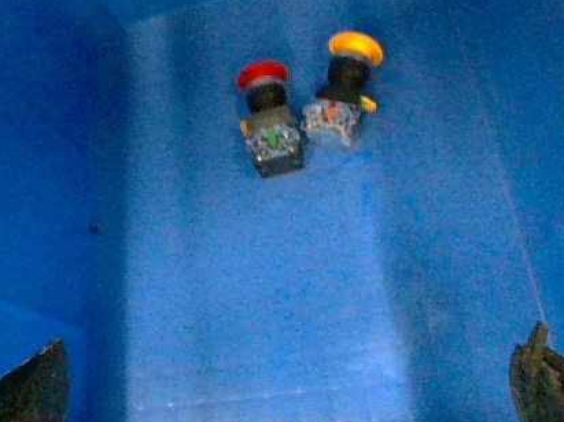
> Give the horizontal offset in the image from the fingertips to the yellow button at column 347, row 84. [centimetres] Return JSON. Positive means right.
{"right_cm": 6.9}
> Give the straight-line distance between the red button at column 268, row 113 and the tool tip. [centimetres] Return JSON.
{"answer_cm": 32.0}
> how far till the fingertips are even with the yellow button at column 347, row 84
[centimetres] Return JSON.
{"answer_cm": 32.5}
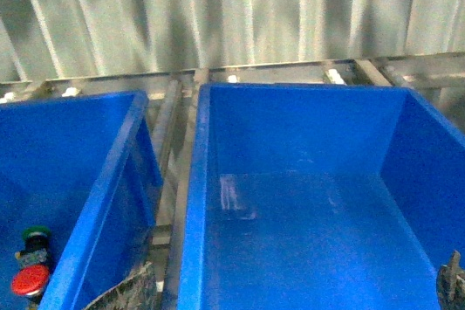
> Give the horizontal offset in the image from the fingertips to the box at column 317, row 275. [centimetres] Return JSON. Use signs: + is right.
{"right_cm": 6.5}
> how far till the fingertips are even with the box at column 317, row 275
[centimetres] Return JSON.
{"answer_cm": 29.4}
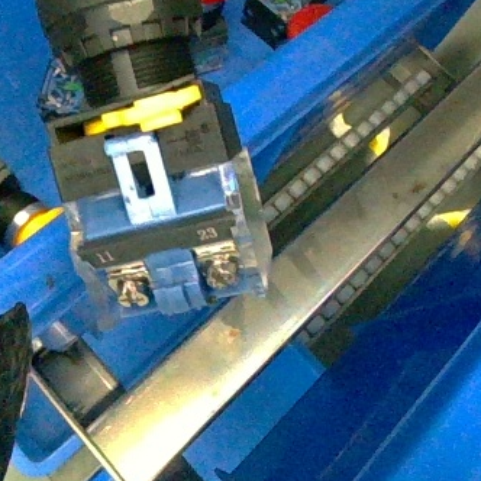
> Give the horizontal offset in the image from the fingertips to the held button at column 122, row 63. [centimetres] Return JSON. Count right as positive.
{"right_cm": -2.3}
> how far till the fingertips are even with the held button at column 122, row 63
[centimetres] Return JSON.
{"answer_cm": 2.8}
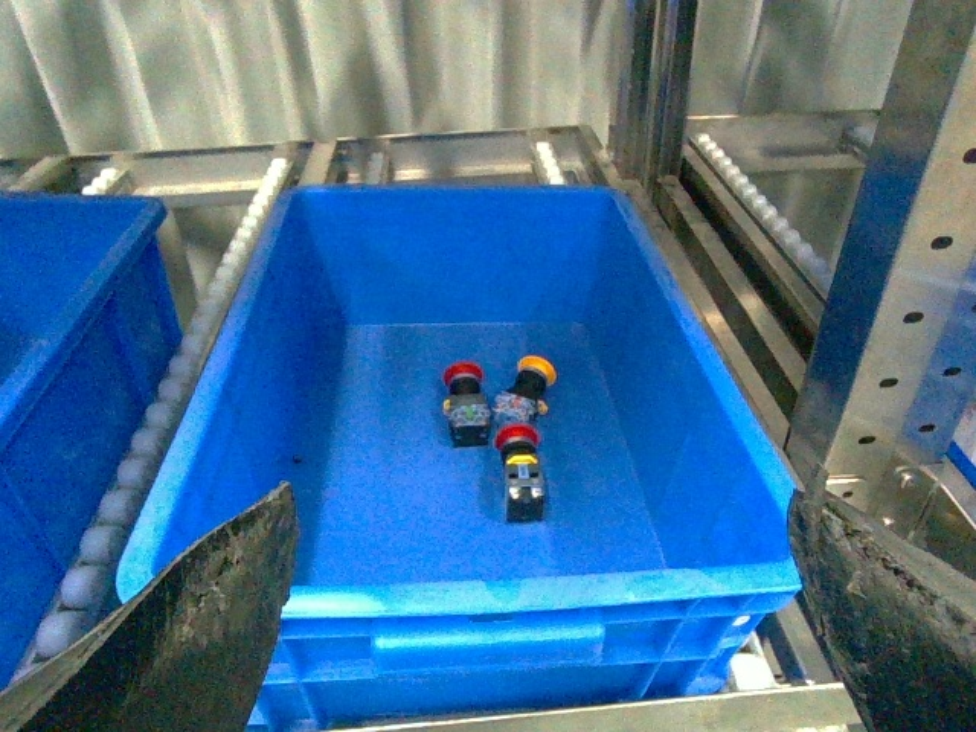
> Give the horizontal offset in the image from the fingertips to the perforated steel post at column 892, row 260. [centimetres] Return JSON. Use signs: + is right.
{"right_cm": 22.9}
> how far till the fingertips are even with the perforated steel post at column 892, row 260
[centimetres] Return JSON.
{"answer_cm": 26.6}
